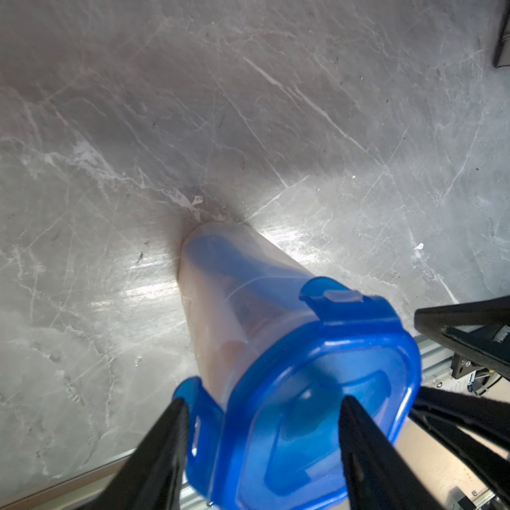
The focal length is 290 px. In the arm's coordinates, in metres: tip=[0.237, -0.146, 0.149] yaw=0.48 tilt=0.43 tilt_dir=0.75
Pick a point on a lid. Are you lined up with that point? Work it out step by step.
Lid: pixel (330, 353)
Where the gripper would land: (265, 412)
Error right in the image: about 0.016 m
Error up in the image: about 0.024 m
Image right, in the arm's axes = (cos(yaw), sin(yaw)) = (cos(0.48), sin(0.48)) = (0.887, 0.462)
Image up, in the arm's axes = (-sin(yaw), cos(yaw)) = (-0.462, 0.887)
Move = error right * image right + error up * image up = 0.016 * (0.887, 0.462) + 0.024 * (-0.462, 0.887) = (0.003, 0.029) m
New position = tip + move = (0.237, -0.146) + (0.003, 0.029) = (0.240, -0.117) m
Length of the move = sqrt(0.003^2 + 0.029^2) = 0.029 m
Lined up (within 0.02 m)? 0.029 >= 0.02, so no
